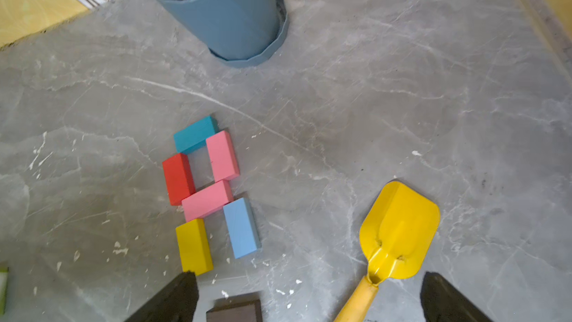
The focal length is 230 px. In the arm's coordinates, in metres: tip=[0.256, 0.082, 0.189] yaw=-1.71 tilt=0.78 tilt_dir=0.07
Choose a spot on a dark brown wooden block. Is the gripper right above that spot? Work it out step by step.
Dark brown wooden block: pixel (234, 317)
Where the gripper would land: (337, 248)
Gap right in the picture ≈ -0.115 m
Gap up in the picture ≈ -0.069 m
Picture right, in the arm's axes = (cos(yaw), sin(yaw)) = (cos(-1.71), sin(-1.71)) = (-0.139, -0.990)
Picture up, in the arm's axes = (-sin(yaw), cos(yaw)) = (0.990, -0.139)
Move = gap right · picture right + gap up · picture up = -0.115 · (-0.139, -0.990) + (-0.069) · (0.990, -0.139) = (-0.052, 0.123) m
Target = tip + move = (0.256, 0.082) + (-0.052, 0.123) = (0.204, 0.205) m
Length of the move = √((-0.052)² + 0.123²) = 0.134 m
Lined up (within 0.02 m)? 0.134 ≥ 0.02, so no
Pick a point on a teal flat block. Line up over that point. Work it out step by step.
Teal flat block: pixel (195, 134)
Where the gripper would land: (337, 248)
Gap right in the picture ≈ -0.192 m
Gap up in the picture ≈ 0.135 m
Picture right, in the arm's axes = (cos(yaw), sin(yaw)) = (cos(-1.71), sin(-1.71)) = (-0.139, -0.990)
Picture up, in the arm's axes = (-sin(yaw), cos(yaw)) = (0.990, -0.139)
Move = gap right · picture right + gap up · picture up = -0.192 · (-0.139, -0.990) + 0.135 · (0.990, -0.139) = (0.160, 0.171) m
Target = tip + move = (0.256, 0.082) + (0.160, 0.171) = (0.416, 0.253) m
Length of the move = √(0.160² + 0.171²) = 0.234 m
Already lined up (within 0.02 m)? 0.234 ≥ 0.02, so no
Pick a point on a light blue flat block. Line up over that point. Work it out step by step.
Light blue flat block: pixel (241, 226)
Where the gripper would land: (337, 248)
Gap right in the picture ≈ -0.112 m
Gap up in the picture ≈ 0.021 m
Picture right, in the arm's axes = (cos(yaw), sin(yaw)) = (cos(-1.71), sin(-1.71)) = (-0.139, -0.990)
Picture up, in the arm's axes = (-sin(yaw), cos(yaw)) = (0.990, -0.139)
Move = gap right · picture right + gap up · picture up = -0.112 · (-0.139, -0.990) + 0.021 · (0.990, -0.139) = (0.036, 0.108) m
Target = tip + move = (0.256, 0.082) + (0.036, 0.108) = (0.292, 0.190) m
Length of the move = √(0.036² + 0.108²) = 0.114 m
Already lined up (within 0.02 m)? 0.114 ≥ 0.02, so no
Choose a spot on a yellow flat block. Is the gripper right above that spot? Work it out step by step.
Yellow flat block: pixel (195, 245)
Where the gripper would land: (337, 248)
Gap right in the picture ≈ -0.172 m
Gap up in the picture ≈ 0.000 m
Picture right, in the arm's axes = (cos(yaw), sin(yaw)) = (cos(-1.71), sin(-1.71)) = (-0.139, -0.990)
Picture up, in the arm's axes = (-sin(yaw), cos(yaw)) = (0.990, -0.139)
Move = gap right · picture right + gap up · picture up = -0.172 · (-0.139, -0.990) + 0.000 · (0.990, -0.139) = (0.024, 0.170) m
Target = tip + move = (0.256, 0.082) + (0.024, 0.170) = (0.280, 0.252) m
Length of the move = √(0.024² + 0.170²) = 0.172 m
Lined up (within 0.02 m)? 0.172 ≥ 0.02, so no
